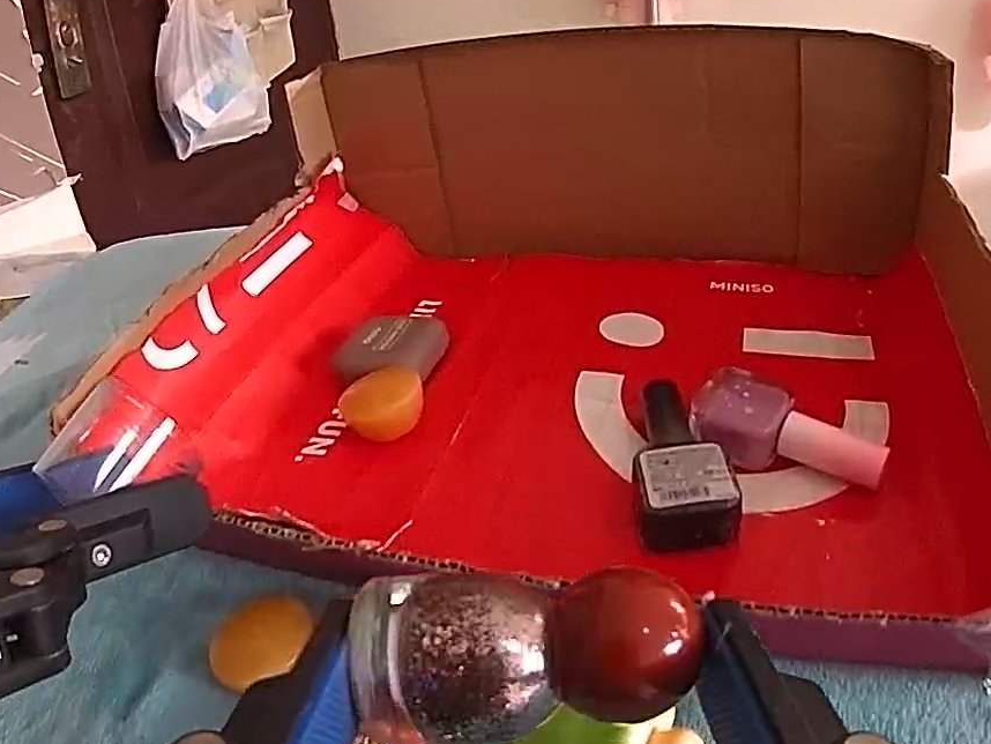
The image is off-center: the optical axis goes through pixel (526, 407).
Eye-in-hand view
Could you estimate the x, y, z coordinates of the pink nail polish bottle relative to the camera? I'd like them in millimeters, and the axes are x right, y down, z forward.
(82, -7, 255)

